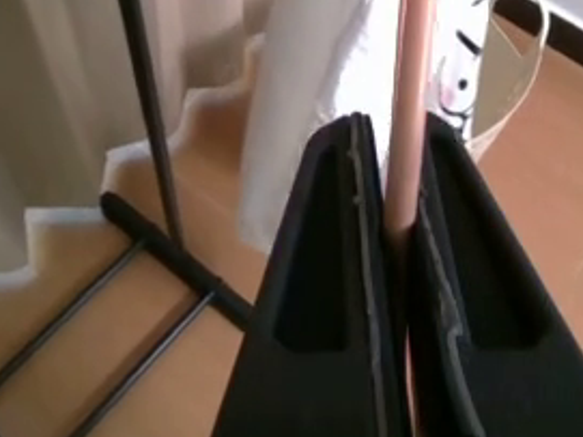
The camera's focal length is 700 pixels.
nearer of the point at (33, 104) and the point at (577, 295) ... the point at (33, 104)
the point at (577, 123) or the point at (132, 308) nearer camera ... the point at (132, 308)
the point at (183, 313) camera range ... 4.0 feet
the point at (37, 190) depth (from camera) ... 3.9 feet
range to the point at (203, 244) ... 4.2 feet
